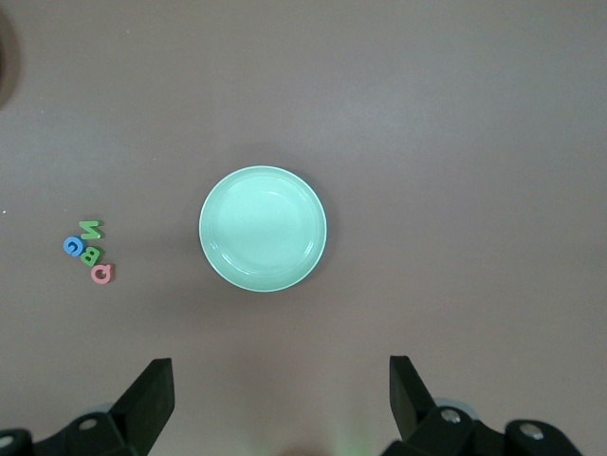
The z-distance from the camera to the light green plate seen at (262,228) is 59 cm.
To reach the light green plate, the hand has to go left.
